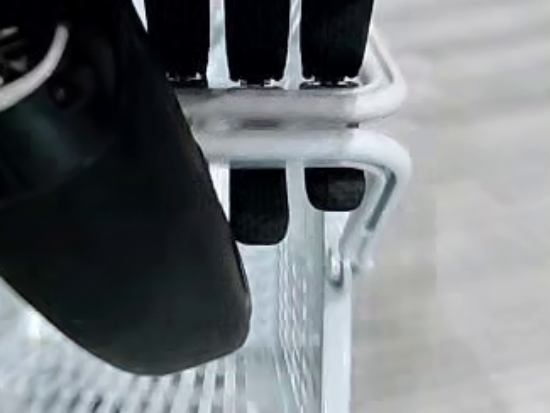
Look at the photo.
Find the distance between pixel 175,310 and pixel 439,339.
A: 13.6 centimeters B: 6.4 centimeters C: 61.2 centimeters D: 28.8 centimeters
C
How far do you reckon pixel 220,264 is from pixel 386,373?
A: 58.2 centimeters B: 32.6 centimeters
A
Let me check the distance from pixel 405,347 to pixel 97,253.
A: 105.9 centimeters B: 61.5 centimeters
B
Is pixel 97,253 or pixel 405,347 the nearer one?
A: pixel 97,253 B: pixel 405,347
A
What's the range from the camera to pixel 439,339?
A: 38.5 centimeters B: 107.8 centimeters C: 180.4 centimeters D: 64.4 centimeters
D
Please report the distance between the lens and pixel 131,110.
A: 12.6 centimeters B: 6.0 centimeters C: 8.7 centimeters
B
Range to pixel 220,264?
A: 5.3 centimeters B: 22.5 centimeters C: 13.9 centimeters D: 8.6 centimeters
D
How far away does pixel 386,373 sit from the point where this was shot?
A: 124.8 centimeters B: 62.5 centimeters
B
